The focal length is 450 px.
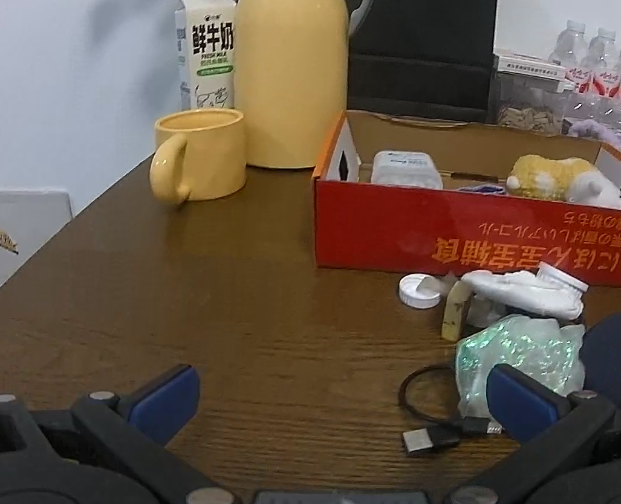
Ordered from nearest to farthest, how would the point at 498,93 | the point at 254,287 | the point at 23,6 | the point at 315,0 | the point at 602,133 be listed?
the point at 254,287, the point at 315,0, the point at 602,133, the point at 498,93, the point at 23,6

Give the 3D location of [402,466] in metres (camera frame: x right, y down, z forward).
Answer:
(0.041, 0.099, 0.189)

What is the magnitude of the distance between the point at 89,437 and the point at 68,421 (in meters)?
0.011

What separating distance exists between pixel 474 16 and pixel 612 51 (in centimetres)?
29.2

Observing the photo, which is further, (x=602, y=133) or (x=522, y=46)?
(x=522, y=46)

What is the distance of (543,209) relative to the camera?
0.927 feet

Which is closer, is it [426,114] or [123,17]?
[426,114]

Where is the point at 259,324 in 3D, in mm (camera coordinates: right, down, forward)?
(-32, 46, 283)

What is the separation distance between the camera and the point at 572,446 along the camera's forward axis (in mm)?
69

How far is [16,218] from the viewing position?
93.7 centimetres

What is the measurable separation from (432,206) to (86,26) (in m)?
0.772

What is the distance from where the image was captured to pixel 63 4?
2.263ft

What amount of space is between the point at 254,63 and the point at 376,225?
27.4cm

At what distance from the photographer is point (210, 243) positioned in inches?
14.74

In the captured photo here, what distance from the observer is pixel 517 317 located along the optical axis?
207 millimetres

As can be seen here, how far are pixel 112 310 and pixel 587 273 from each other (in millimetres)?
354

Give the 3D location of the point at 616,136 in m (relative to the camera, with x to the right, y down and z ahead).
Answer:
(0.456, -0.177, 0.550)

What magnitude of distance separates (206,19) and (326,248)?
0.396 metres

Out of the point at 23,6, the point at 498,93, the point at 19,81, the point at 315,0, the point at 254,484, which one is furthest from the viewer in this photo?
the point at 19,81

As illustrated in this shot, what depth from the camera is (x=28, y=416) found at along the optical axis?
78mm

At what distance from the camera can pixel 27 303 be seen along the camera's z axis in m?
0.297

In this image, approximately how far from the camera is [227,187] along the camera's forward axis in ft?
1.490

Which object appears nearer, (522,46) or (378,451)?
(378,451)
